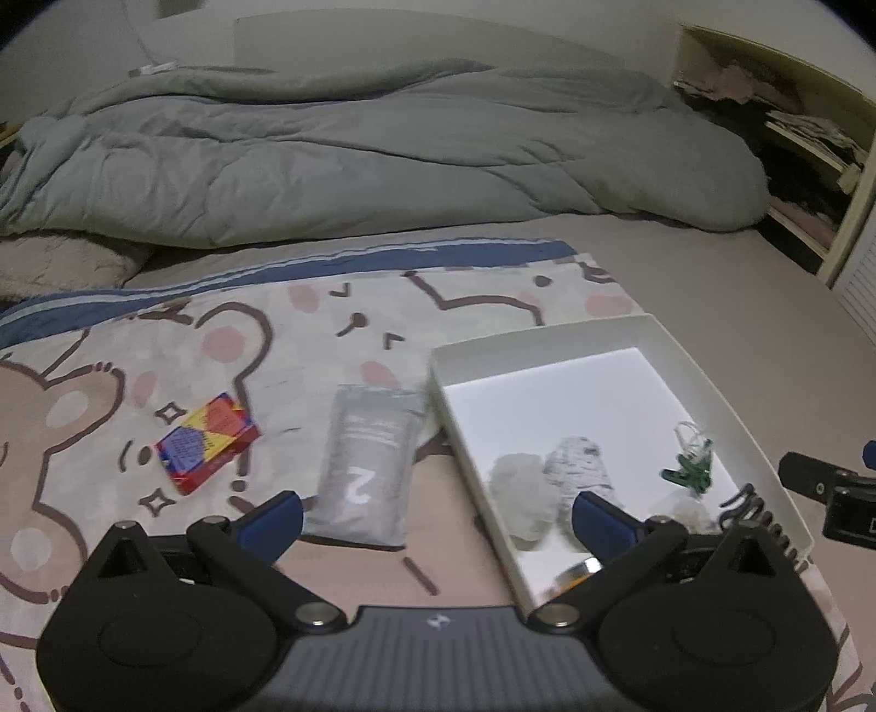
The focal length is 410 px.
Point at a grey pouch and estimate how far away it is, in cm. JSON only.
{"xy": [363, 488], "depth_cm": 29.4}
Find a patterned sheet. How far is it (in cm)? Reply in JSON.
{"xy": [92, 396], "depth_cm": 33.7}
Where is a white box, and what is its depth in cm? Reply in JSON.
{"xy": [612, 382], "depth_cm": 41.8}
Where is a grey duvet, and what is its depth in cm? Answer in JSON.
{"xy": [205, 159], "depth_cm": 49.4}
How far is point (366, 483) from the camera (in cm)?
29.7
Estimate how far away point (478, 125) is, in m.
0.62
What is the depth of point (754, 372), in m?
0.48
